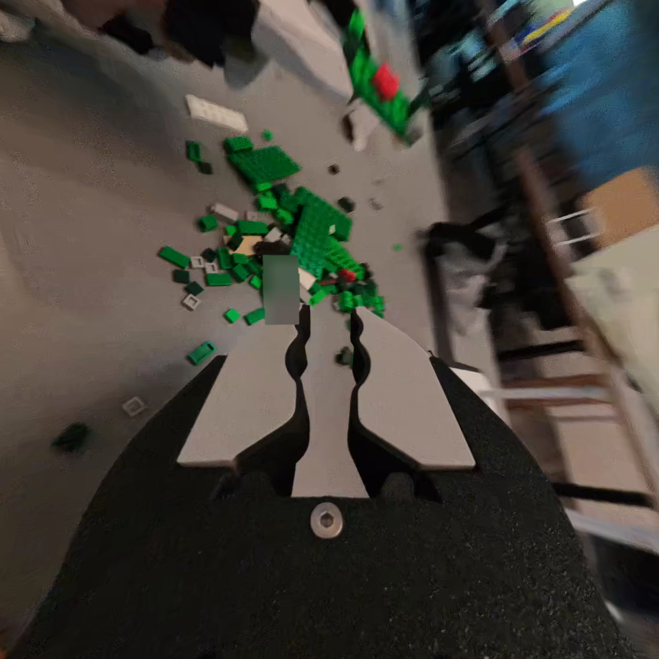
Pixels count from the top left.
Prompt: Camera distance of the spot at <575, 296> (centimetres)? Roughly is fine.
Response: The depth is 126 cm.

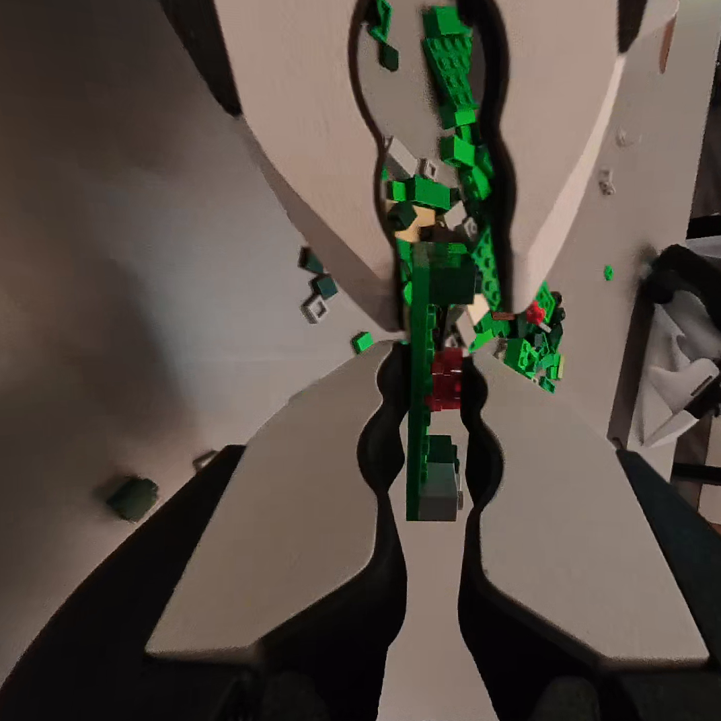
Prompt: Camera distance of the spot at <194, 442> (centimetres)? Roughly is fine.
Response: The depth is 18 cm.

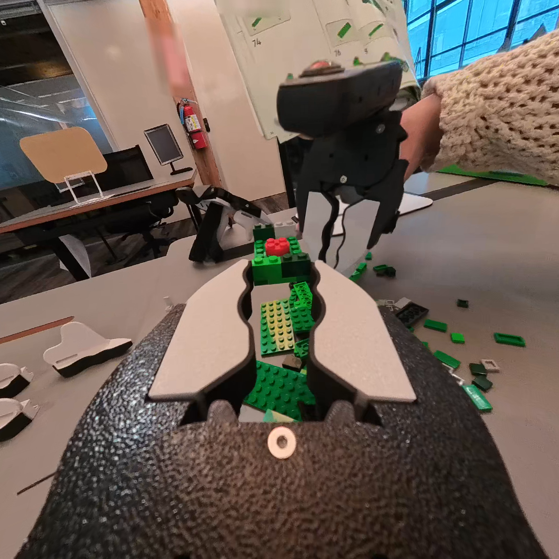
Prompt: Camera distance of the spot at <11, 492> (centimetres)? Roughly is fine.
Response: The depth is 18 cm.

